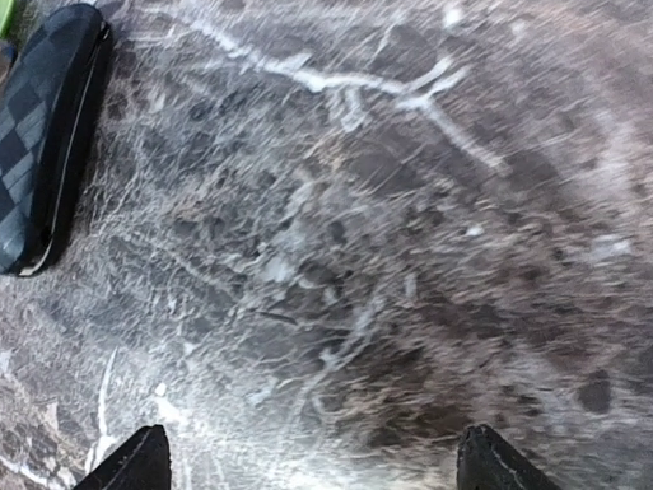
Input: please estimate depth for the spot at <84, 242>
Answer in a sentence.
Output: The photo places the spot at <84, 242> at a depth of 7.9 inches.
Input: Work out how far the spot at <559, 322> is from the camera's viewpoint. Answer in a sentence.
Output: Relative to the camera, the spot at <559, 322> sits at a depth of 5.7 inches.
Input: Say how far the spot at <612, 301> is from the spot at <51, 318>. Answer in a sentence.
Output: The vector from the spot at <612, 301> to the spot at <51, 318> has a length of 10.3 inches.
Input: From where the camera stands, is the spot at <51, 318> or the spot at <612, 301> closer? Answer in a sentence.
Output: Of the spot at <51, 318> and the spot at <612, 301>, nearest the camera position is the spot at <612, 301>.
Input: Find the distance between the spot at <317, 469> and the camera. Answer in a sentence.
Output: The spot at <317, 469> appears at a camera distance of 6.1 inches.
